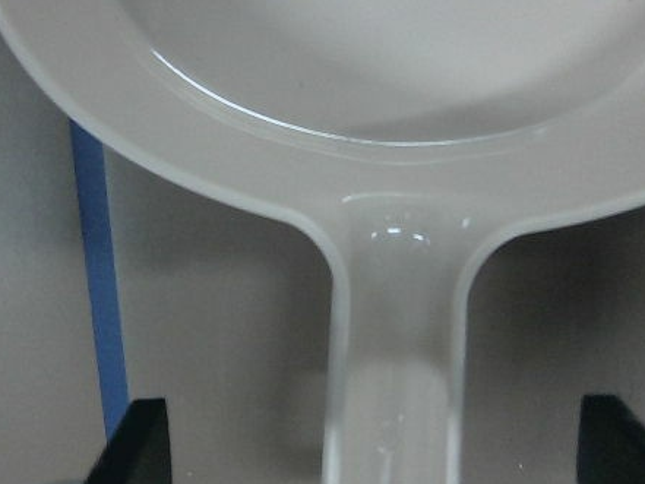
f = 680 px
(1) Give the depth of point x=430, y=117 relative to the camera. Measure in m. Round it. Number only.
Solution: 0.21
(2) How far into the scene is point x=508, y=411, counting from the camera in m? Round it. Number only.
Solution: 0.23
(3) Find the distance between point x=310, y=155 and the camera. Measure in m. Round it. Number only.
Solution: 0.20
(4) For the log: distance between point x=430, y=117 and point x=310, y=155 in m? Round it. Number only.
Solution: 0.04
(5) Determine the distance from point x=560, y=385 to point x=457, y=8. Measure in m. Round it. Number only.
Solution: 0.13
